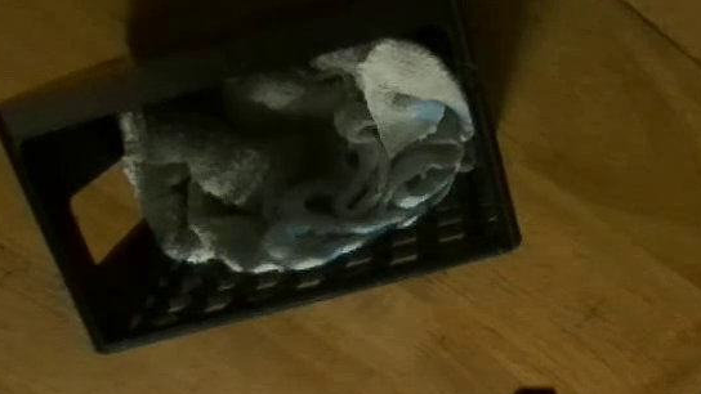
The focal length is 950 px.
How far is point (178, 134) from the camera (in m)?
0.340
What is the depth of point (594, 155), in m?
0.403
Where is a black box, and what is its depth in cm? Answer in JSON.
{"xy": [151, 299], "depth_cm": 35.5}
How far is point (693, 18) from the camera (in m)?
0.381
